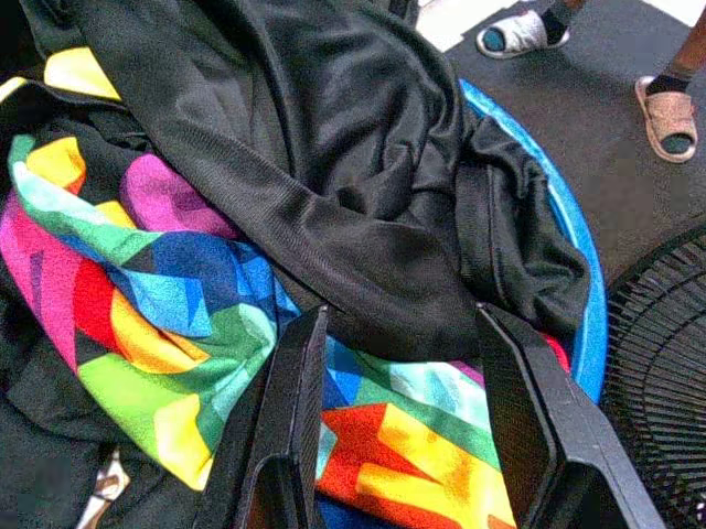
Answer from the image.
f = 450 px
**Question:** I need to know if the black garment at pixel (364, 186) is closer than 40 cm to the camera.
A) No B) Yes
**Answer:** B) Yes

**Question:** I need to know if the multicoloured garment at pixel (167, 297) is closer than 20 cm to the camera.
A) Yes B) No
**Answer:** A) Yes

**Question:** I need to know if the laundry basket at pixel (597, 320) is closer than 40 cm to the camera.
A) No B) Yes
**Answer:** B) Yes

**Question:** I need to know if the spot at (45, 263) is closer than 7 cm to the camera.
A) No B) Yes
**Answer:** A) No

**Question:** I need to know if the spot at (480, 223) is closer than 12 cm to the camera.
A) Yes B) No
**Answer:** B) No

**Question:** I need to know if the spot at (124, 53) is closer than 30 cm to the camera.
A) Yes B) No
**Answer:** A) Yes

**Question:** Tell me the distance between the camera and the spot at (653, 251).
A) 79.1 cm B) 56.3 cm C) 40.1 cm D) 28.5 cm
**Answer:** D) 28.5 cm

**Question:** Now find how far the laundry basket at pixel (597, 320) is from the spot at (653, 251).
A) 11.1 cm B) 23.7 cm
**Answer:** A) 11.1 cm

